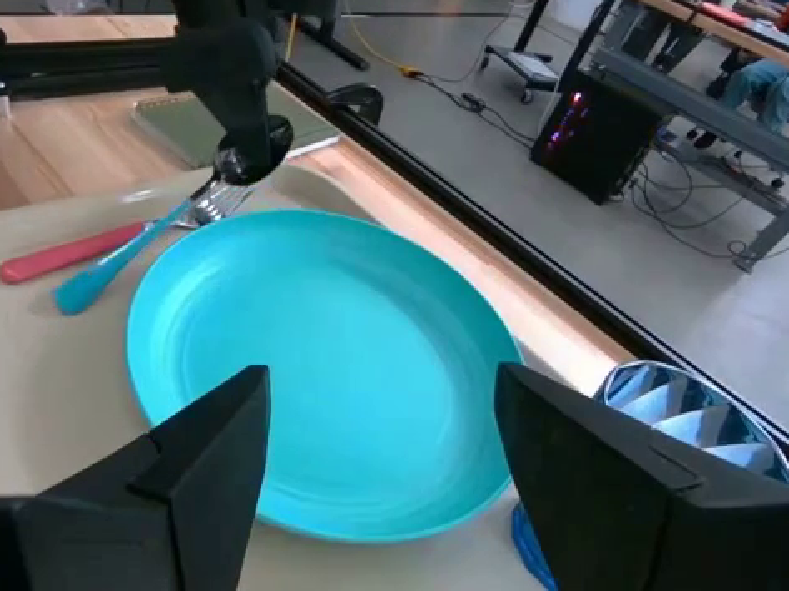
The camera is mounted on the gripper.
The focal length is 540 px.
Prompt: How far forward is the plate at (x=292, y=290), measured from the fingertips along where the gripper points (centimeters)? Format: JSON
Response: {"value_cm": 27.0}

Prompt: Relative to the gripper, how far over to the left or right is the spoon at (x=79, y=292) (centimeters)? Format: JSON Count left as positive.
Response: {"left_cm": 17.4}

Prompt: How far forward, along the gripper's axis, is the spoon from the tips of the jaws (centimeters)? Format: JSON
Response: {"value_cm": 22.2}

Prompt: how much to nudge the hand left or right for the pink handle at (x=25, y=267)
Report lengths in centimeters. Format: JSON Count left as positive.
Response: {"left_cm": 21.0}

Prompt: what's the forward distance to the pink handle from the fingertips along the gripper's pointing direction
Report lengths in centimeters. Format: JSON
Response: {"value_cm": 23.2}

